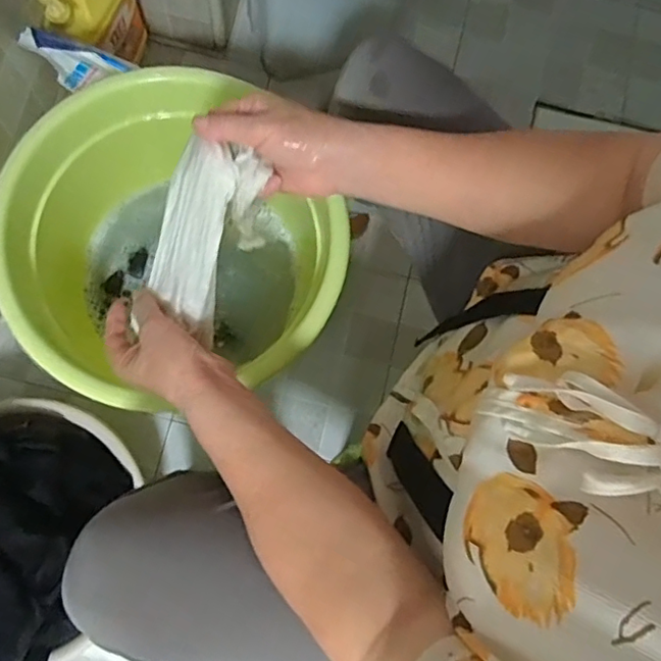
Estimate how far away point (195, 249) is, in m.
0.463
